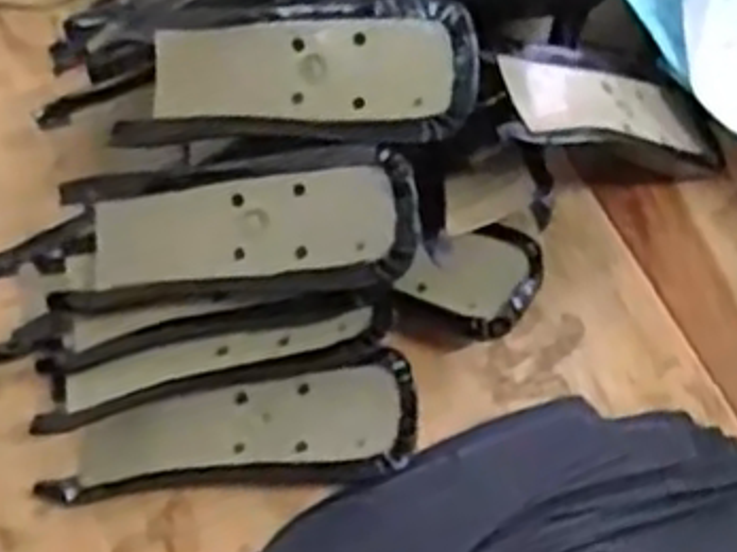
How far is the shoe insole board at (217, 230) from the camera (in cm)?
38.5
